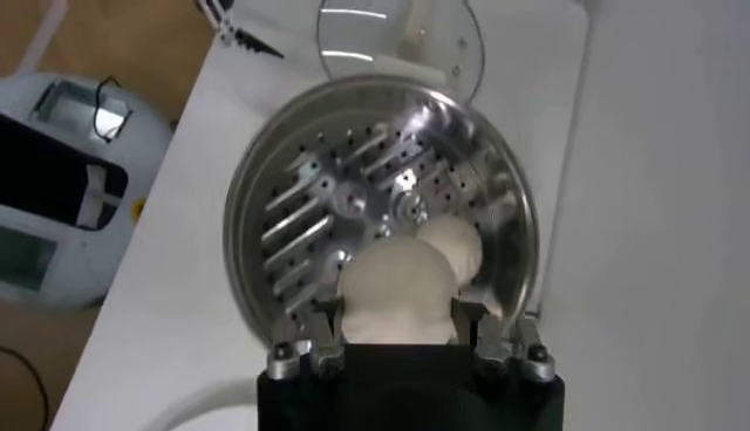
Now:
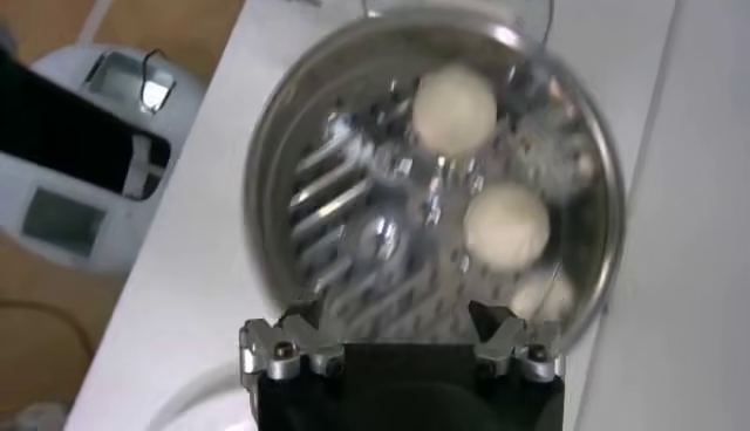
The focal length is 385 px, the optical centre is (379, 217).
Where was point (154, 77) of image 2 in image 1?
[106, 105]
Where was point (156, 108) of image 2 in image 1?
[110, 136]
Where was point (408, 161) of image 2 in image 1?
[363, 197]
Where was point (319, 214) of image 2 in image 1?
[288, 247]
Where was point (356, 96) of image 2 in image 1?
[317, 143]
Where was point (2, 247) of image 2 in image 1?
out of view
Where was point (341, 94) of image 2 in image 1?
[304, 142]
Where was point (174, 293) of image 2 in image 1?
[145, 324]
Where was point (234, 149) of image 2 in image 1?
[202, 185]
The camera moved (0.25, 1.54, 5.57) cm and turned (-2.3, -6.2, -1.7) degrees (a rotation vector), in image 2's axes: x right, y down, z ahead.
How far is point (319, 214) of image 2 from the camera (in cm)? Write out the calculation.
In image 1: (288, 247)
Lens distortion: small
Without the rotation = (288, 247) rotated by (2.3, 6.2, 1.7) degrees = (331, 229)
Shift in y = 229 - 214 = 15 px
Pixels from centre = 229 - 217 = 12 px
Depth = (focal length * move down - pixels from centre * move ahead) / shift = (385 * 1.54 - 12 * 5.57) / 15 = (592.9 - 66.84) / 15 = 526.06 / 15 = 35.1 cm
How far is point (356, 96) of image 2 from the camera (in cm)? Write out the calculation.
In image 1: (317, 143)
Lens distortion: small
Without the rotation = (317, 143) rotated by (2.3, 6.2, 1.7) degrees = (361, 127)
Shift in y = 127 - 96 = 31 px
Pixels from centre = 127 - 217 = -90 px
Depth = (focal length * move down - pixels from centre * move ahead) / shift = (385 * 1.54 - (-90) * 5.57) / 31 = (592.9 - (-501.3)) / 31 = 1094.2 / 31 = 35.3 cm
